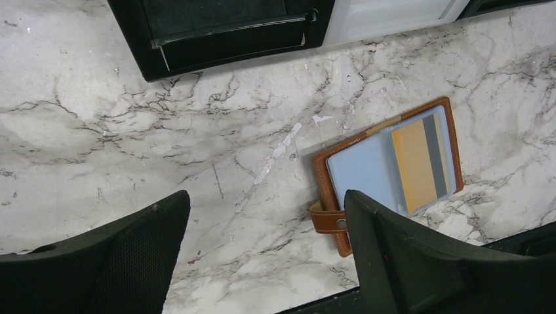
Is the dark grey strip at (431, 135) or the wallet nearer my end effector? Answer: the wallet
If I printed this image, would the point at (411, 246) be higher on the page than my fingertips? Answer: no
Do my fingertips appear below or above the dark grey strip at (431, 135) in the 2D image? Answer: below
